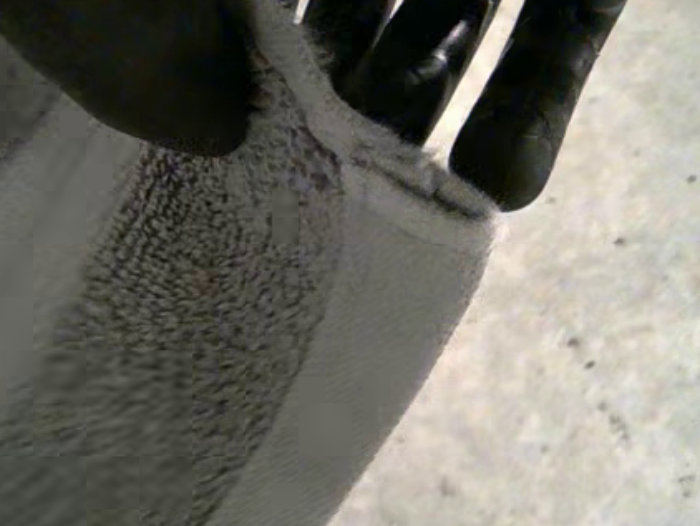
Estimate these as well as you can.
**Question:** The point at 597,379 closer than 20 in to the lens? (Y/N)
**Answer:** N

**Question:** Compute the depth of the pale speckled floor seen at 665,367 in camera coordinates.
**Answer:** 25.6 in

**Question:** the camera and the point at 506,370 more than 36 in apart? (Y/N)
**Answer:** N

